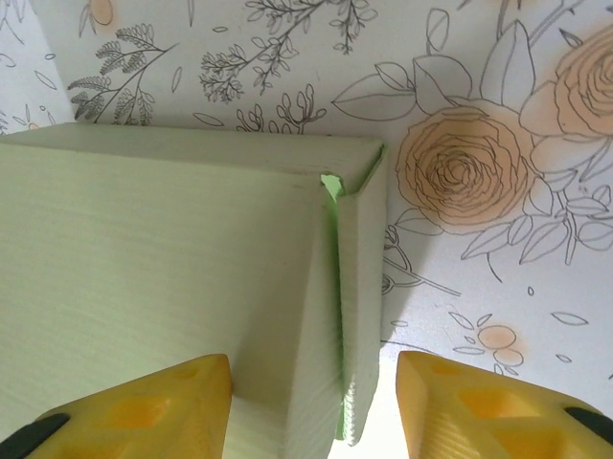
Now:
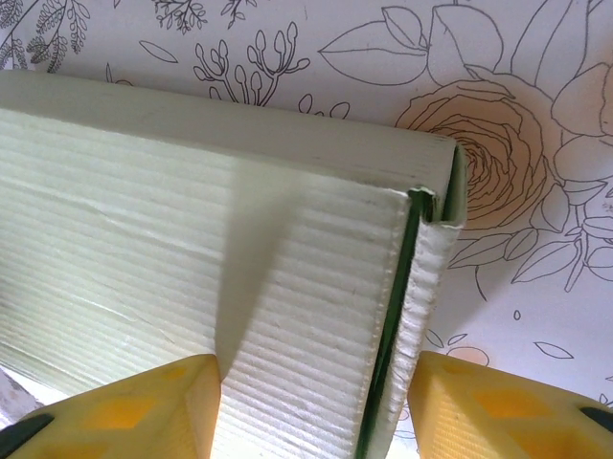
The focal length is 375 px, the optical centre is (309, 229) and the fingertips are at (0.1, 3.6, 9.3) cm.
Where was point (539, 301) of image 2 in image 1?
[547, 276]
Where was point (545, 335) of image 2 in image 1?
[559, 305]
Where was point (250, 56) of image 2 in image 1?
[279, 113]
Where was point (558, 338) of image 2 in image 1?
[571, 307]
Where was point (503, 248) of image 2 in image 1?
[506, 235]
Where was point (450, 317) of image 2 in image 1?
[475, 301]
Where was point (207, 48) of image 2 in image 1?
[245, 111]
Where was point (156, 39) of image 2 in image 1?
[206, 110]
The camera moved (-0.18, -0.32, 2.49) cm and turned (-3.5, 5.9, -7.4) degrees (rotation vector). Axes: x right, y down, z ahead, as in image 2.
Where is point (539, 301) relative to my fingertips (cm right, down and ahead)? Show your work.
In image 1: (547, 276)
Lens distortion: small
With the camera's turn undone = (547, 276) rotated by (3.5, -5.9, 7.4) degrees = (489, 277)
Disparity in x = 489 - 539 = -50 px
Pixels from centre = 489 - 309 = 180 px
Depth = (focal length * move right - pixels from centre * move ahead) / disparity = (375 * (-0.18) - 180 * 2.49) / (-50) = (-67.5 - 448.2) / (-50) = -515.7 / (-50) = 10.3 cm
Right of the camera = (x - centre x) * depth / focal length = (539 - 309) * 10.3 / 375 = 6.3 cm
Down from the camera = (y - centre y) * depth / focal length = (301 - 229) * 10.3 / 375 = 2.0 cm
From the fingertips = (right, down, depth) - fingertips = (6.3, 2.0, 10.3) - (0.1, 3.6, 9.3) = (6.2, -1.6, 1.0) cm
Between the fingers? no
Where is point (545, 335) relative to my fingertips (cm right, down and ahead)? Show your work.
In image 1: (559, 305)
Lens distortion: small
With the camera's turn undone = (559, 305) rotated by (3.5, -5.9, 7.4) degrees = (495, 305)
Disparity in x = 495 - 545 = -50 px
Pixels from centre = 495 - 309 = 186 px
Depth = (focal length * move right - pixels from centre * move ahead) / disparity = (375 * (-0.18) - 186 * 2.49) / (-50) = (-67.5 - 463.14) / (-50) = -530.64 / (-50) = 10.6 cm
Right of the camera = (x - centre x) * depth / focal length = (545 - 309) * 10.6 / 375 = 6.7 cm
Down from the camera = (y - centre y) * depth / focal length = (335 - 229) * 10.6 / 375 = 3.0 cm
From the fingertips = (right, down, depth) - fingertips = (6.7, 3.0, 10.6) - (0.1, 3.6, 9.3) = (6.6, -0.6, 1.3) cm
Between the fingers? no
